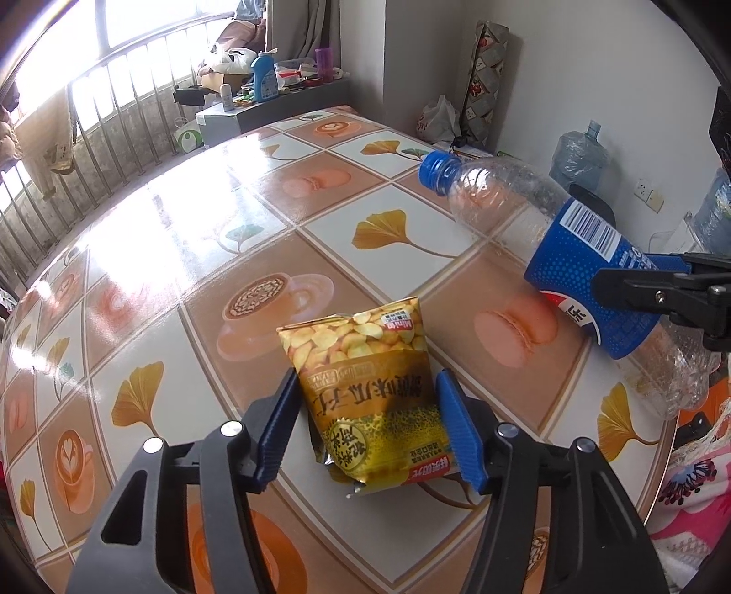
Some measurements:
[INFO] distance between the point at (407, 537) and the yellow snack packet at (366, 393): 6.9 centimeters
[INFO] estimated depth of the point at (313, 408): 10.2 centimeters
[INFO] the yellow snack packet at (366, 393) camera distance: 9.9 centimeters
[INFO] closer to camera (the point at (407, 537) vs the point at (265, 261)): The point at (407, 537)
[INFO] distance camera to the point at (445, 238): 18.9 centimeters
[INFO] range to the point at (346, 332): 11.2 centimeters
